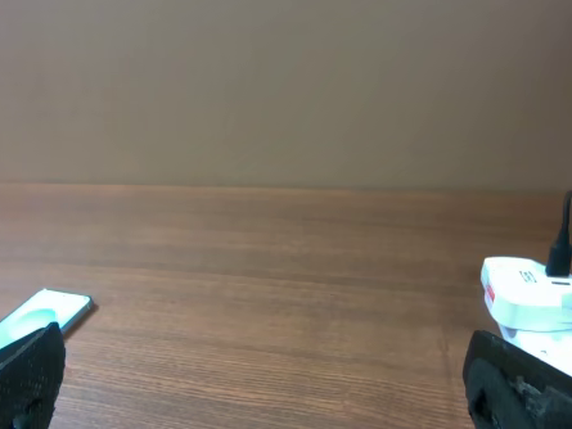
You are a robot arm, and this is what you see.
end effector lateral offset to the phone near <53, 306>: 20.6 centimetres to the left
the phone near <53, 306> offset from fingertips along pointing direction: 24.7 centimetres
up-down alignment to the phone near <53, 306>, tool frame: 19.1 centimetres down
